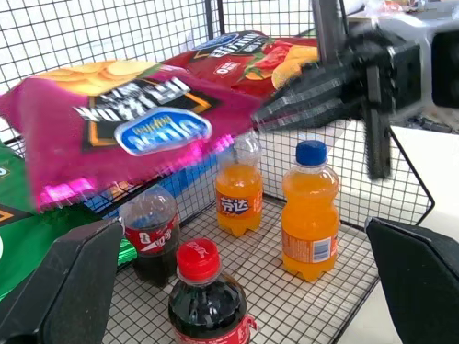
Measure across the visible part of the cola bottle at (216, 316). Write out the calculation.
Actual span: about 5.7 cm
Opposite edges: (174, 331), (245, 307)
Span in pixels = sqrt((245 - 174)^2 + (331 - 307)^2) = 75 px
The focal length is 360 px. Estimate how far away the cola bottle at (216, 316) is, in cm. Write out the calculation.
Depth = focal length * actual span / span in pixels = 360 * 5.7 / 75 = 27.4 cm
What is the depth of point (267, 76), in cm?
28.7
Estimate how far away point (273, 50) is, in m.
0.320
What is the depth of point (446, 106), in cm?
18.2
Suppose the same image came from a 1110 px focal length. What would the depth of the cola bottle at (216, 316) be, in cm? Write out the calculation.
Depth = focal length * actual span / span in pixels = 1110 * 5.7 / 75 = 84.4 cm
